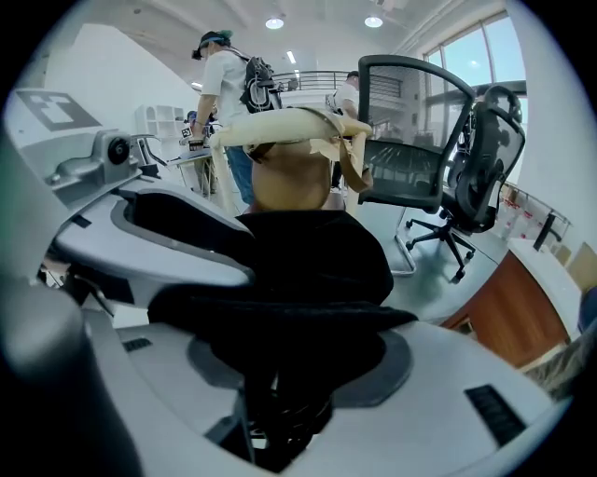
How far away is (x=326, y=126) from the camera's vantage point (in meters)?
0.207

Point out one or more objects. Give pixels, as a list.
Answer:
- dark bundled cord (281, 411)
- cloth (308, 271)

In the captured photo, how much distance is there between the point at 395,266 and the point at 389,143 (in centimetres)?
70.5

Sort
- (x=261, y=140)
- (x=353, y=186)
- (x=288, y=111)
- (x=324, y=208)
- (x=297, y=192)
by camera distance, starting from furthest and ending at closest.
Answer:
(x=324, y=208)
(x=297, y=192)
(x=353, y=186)
(x=261, y=140)
(x=288, y=111)

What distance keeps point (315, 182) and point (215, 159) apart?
0.279 metres

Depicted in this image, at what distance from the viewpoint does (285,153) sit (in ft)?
1.121

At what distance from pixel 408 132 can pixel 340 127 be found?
0.477 metres

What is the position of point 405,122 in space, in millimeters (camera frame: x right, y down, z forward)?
(420, -442, 380)

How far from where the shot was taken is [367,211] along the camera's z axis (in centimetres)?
134.1

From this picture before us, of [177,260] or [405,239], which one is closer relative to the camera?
[177,260]

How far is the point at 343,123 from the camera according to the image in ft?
0.686

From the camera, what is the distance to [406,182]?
20.49 inches

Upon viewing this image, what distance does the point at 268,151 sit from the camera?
13.27 inches

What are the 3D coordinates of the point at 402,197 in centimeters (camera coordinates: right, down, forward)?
(46.7, -16.5, 53.5)

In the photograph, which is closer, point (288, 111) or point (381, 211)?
point (288, 111)

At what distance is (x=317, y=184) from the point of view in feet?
1.294

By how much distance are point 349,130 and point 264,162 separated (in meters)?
0.236

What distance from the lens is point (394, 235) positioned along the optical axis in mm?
1035
